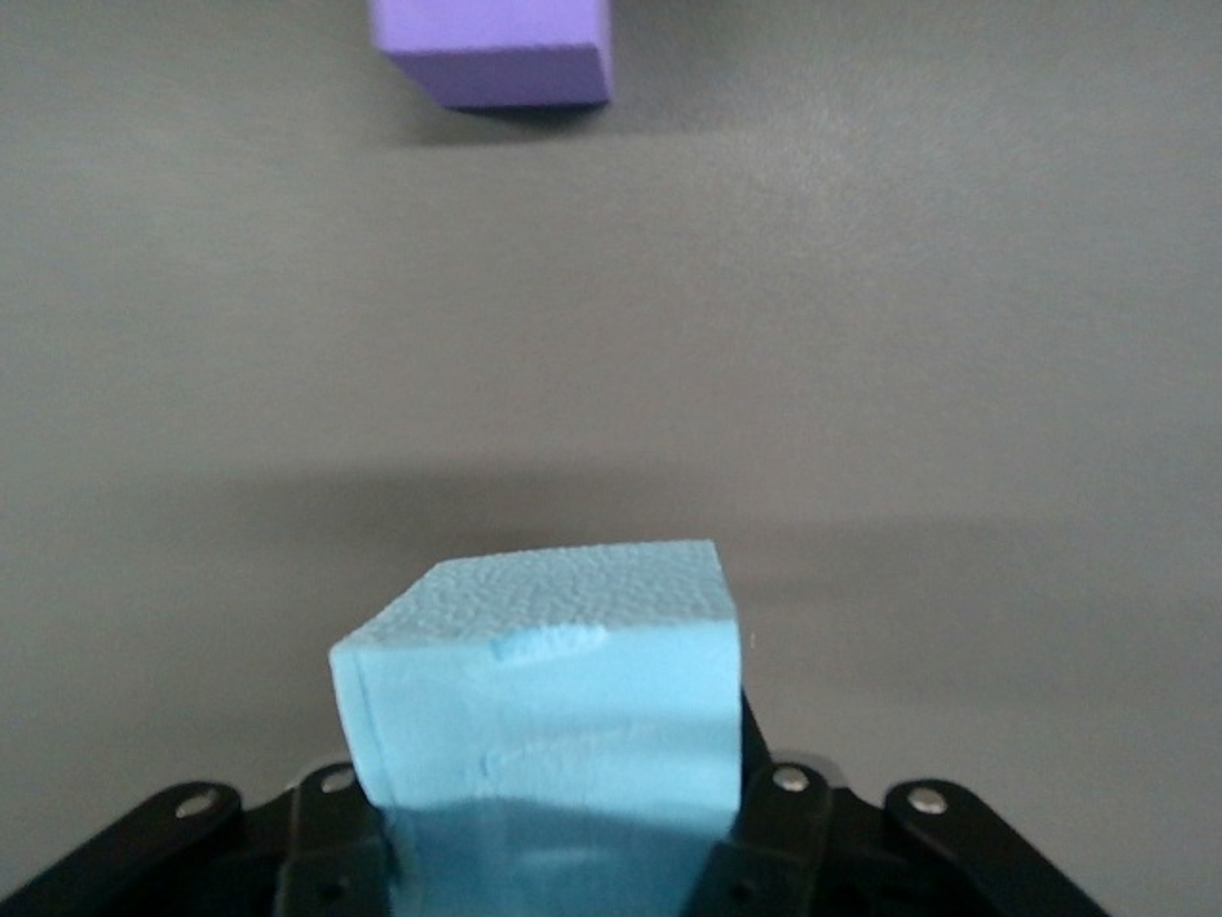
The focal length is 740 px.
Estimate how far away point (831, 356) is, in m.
0.271
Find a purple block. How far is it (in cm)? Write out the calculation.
Position in the image: (478, 52)
Endpoints: (386, 53), (610, 53)
Apparent span = 610 - 386 = 224 px
Actual span ≈ 6.3 cm
Depth = focal length × actual span / apparent span = 740 × 6.3 / 224 = 20.8 cm
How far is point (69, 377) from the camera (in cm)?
28.6
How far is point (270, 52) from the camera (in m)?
0.260
